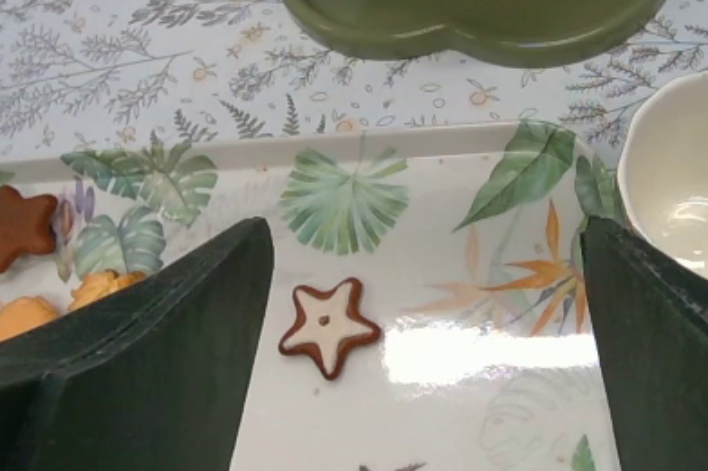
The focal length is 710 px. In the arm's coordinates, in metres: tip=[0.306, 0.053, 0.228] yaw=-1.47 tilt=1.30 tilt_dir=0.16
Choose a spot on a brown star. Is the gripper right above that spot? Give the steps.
Brown star: pixel (11, 230)
Going straight down, the gripper lands at: (520, 358)
Gap right in the image ≈ -0.281 m
Gap up in the image ≈ 0.074 m
Image right, in the arm's axes = (cos(yaw), sin(yaw)) = (cos(-1.47), sin(-1.47)) = (0.101, -0.995)
Image up, in the arm's axes = (-sin(yaw), cos(yaw)) = (0.995, 0.101)
Move = gap right · image right + gap up · image up = -0.281 · (0.101, -0.995) + 0.074 · (0.995, 0.101) = (0.045, 0.287) m
Target = tip + move = (0.306, 0.053) + (0.045, 0.287) = (0.351, 0.340) m
Length of the move = √(0.045² + 0.287²) = 0.291 m
Lined up (within 0.02 m)? 0.291 ≥ 0.02, so no
